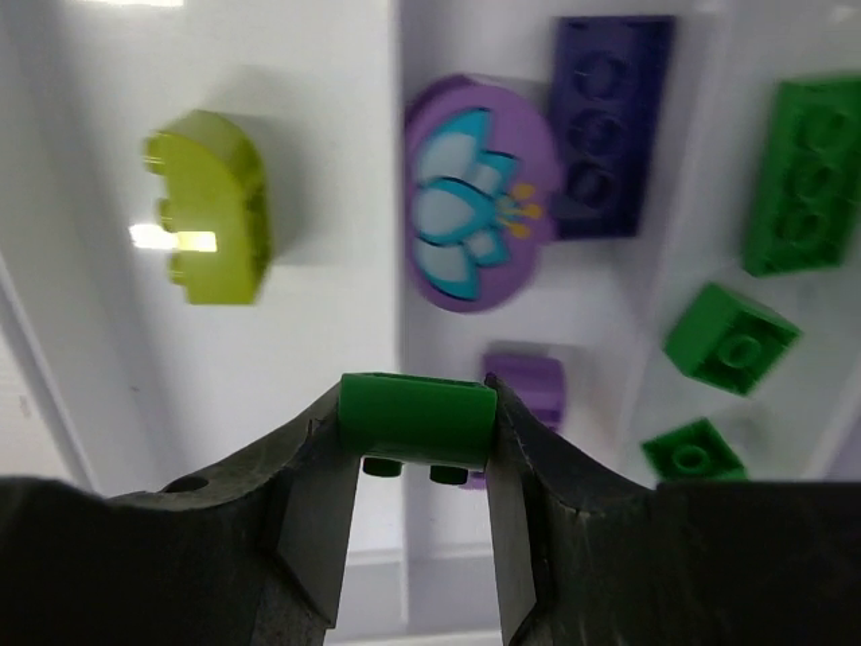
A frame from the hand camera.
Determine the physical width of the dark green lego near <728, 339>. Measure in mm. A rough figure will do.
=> 36
